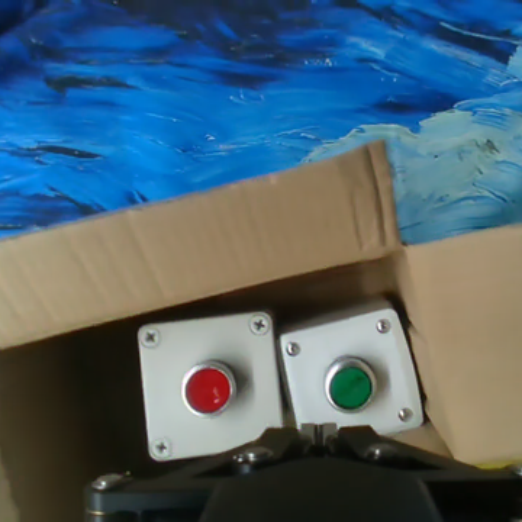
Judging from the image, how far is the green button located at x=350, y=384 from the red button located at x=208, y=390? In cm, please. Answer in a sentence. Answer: The vector from the green button located at x=350, y=384 to the red button located at x=208, y=390 has a length of 7.7 centimetres.
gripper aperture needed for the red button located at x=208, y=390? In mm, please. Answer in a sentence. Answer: To fit around the red button located at x=208, y=390, the fingers should spread 25 millimetres.
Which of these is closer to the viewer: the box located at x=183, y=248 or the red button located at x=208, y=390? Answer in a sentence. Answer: Of the red button located at x=208, y=390 and the box located at x=183, y=248, the one nearer the lens is the box.
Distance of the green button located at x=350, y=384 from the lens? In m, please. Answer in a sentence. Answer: The depth of the green button located at x=350, y=384 is 0.359 metres.
